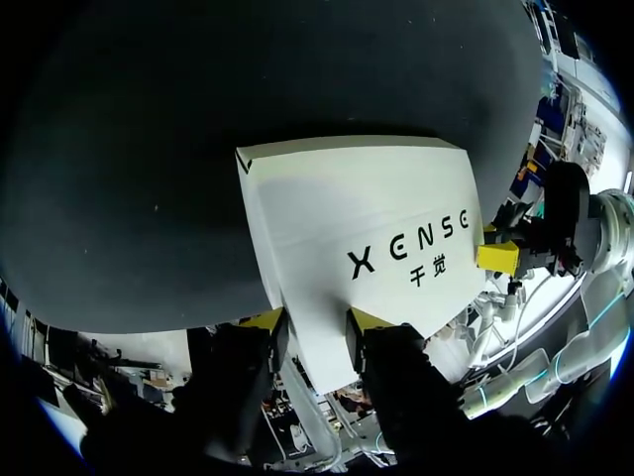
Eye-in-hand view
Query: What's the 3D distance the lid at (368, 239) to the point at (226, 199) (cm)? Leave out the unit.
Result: 10.3
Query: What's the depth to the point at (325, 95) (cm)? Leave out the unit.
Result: 12.0
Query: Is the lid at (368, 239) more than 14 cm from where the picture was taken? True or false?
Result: False
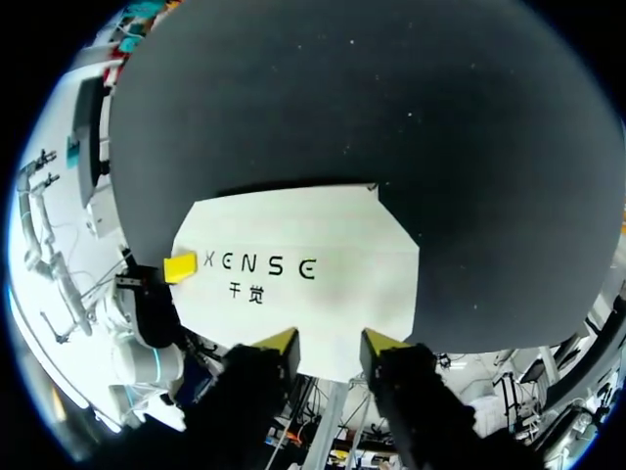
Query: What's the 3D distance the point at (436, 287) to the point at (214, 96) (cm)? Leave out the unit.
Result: 34.3
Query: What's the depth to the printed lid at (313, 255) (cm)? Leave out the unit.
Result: 16.1
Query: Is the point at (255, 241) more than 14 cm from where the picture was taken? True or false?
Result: True
